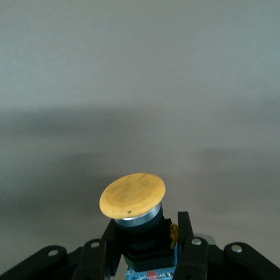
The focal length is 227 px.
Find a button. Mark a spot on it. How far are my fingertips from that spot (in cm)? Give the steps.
Where the fingertips would meet: at (150, 223), depth ≈ 16.4 cm
Button: at (133, 197), depth ≈ 12.8 cm
Forward = object depth − fingertip depth = 12.8 − 16.4 = -3.6 cm
Right of the fingertips ≈ -0.7 cm
Down from the fingertips ≈ -2.8 cm
Straight-line distance = √(forward² + right² + down²) = √((-3.6)² + (-0.7)² + (-2.8)²) = 4.6 cm
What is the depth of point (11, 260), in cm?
30.9
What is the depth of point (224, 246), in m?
0.29
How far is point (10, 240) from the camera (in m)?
0.30
